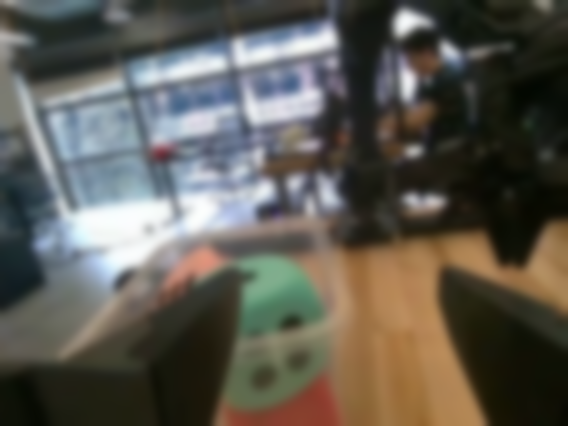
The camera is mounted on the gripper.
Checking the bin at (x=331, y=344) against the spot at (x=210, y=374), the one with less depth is the spot at (x=210, y=374).
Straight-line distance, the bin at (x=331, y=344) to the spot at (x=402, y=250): 47 cm.
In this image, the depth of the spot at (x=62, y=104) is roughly 470 cm.
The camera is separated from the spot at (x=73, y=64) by 457 cm.
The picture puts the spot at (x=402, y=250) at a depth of 67 cm.
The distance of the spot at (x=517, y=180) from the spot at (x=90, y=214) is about 519 cm.
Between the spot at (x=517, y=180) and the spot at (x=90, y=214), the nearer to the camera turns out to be the spot at (x=517, y=180).
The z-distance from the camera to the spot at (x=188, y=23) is 424 cm.
